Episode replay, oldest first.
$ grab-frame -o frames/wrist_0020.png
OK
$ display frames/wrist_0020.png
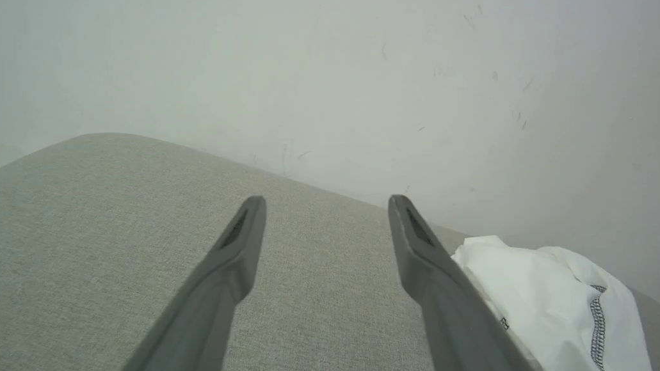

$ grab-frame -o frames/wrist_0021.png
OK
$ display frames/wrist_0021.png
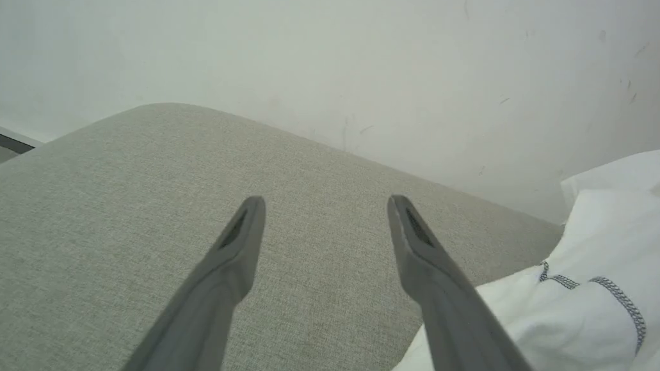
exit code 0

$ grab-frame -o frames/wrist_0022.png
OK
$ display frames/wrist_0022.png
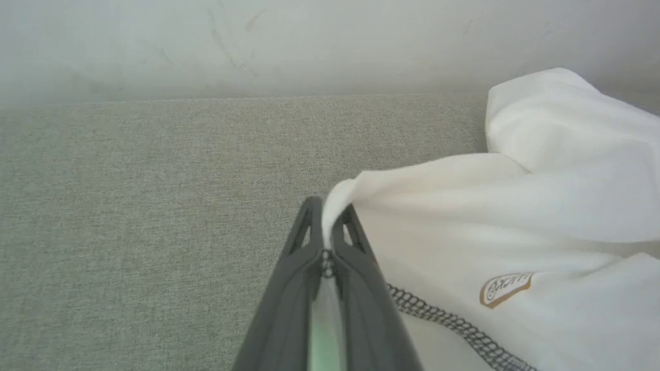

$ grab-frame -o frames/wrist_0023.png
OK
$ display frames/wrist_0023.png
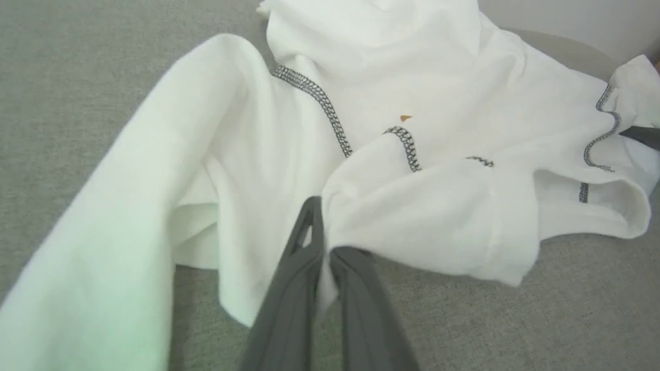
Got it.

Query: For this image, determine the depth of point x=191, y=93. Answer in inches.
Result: Approximately 5.1 in.
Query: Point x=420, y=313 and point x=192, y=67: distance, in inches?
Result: Roughly 5.8 in in a straight line.
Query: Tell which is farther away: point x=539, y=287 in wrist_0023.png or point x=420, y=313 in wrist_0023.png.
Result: Point x=539, y=287 in wrist_0023.png is further.
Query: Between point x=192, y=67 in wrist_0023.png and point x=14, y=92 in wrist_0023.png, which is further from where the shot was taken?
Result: Point x=14, y=92 in wrist_0023.png is deeper.
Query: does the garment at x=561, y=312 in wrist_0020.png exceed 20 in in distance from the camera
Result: no
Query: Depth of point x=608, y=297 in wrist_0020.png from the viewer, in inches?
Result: Around 9.4 in.
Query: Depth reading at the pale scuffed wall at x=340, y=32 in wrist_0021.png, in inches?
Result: Roughly 19.4 in.
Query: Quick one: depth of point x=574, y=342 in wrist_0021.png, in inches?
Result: About 7.5 in.
